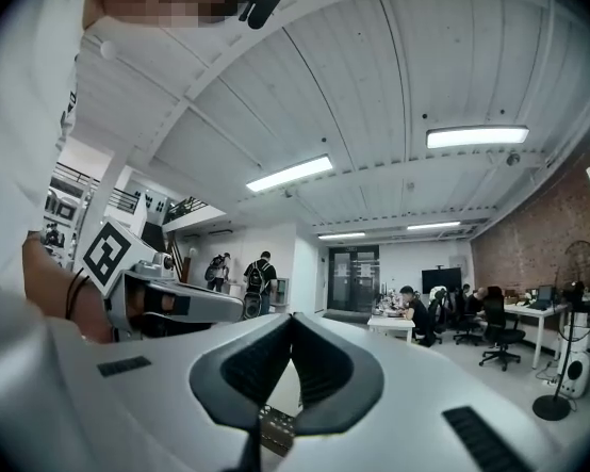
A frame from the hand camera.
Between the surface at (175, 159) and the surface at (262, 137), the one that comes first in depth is the surface at (262, 137).
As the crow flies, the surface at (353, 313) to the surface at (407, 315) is 3.27m.
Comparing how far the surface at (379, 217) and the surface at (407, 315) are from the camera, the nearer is the surface at (407, 315).
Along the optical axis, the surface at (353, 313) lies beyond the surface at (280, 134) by 3.13m.
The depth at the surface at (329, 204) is 3.43m.
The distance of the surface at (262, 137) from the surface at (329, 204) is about 2.03m.
